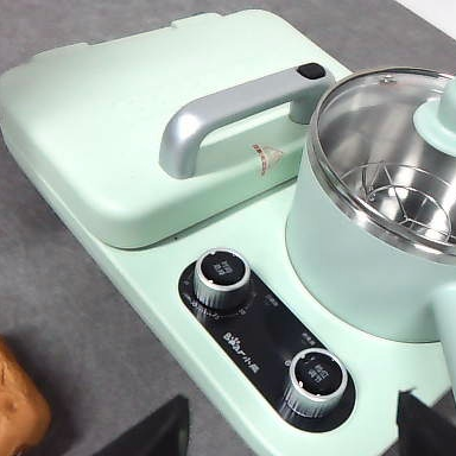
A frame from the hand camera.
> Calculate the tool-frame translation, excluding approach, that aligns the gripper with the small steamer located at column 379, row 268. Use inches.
right: 1.8 in / down: 1.0 in
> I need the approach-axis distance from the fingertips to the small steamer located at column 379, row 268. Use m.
0.169 m
